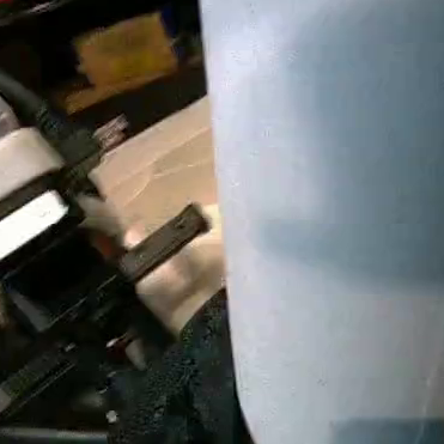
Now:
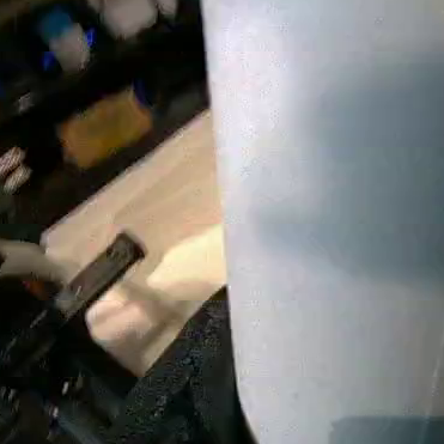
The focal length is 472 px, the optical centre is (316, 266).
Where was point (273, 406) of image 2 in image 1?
on the gripper
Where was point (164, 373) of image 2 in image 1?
on the gripper
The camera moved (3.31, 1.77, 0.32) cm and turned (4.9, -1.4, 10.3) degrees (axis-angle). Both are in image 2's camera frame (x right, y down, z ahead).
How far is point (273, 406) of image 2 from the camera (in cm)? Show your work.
Match in image 1: it moves with the camera, so can't triangulate
Depth ≈ 6.5 cm
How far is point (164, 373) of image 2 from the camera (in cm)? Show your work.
Match in image 1: it moves with the camera, so can't triangulate
Depth ≈ 7.1 cm
